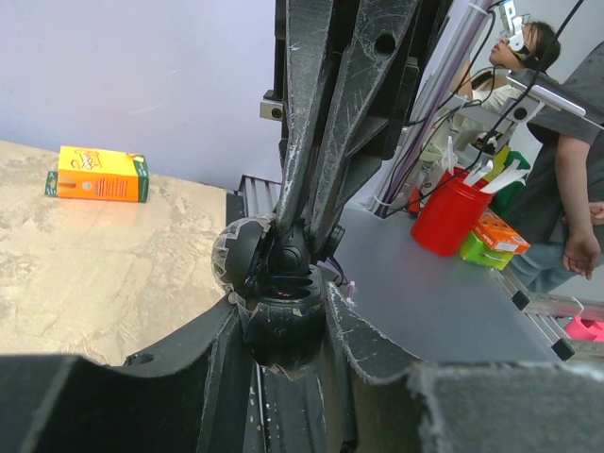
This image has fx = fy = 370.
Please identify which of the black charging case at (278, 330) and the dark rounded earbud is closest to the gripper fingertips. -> dark rounded earbud
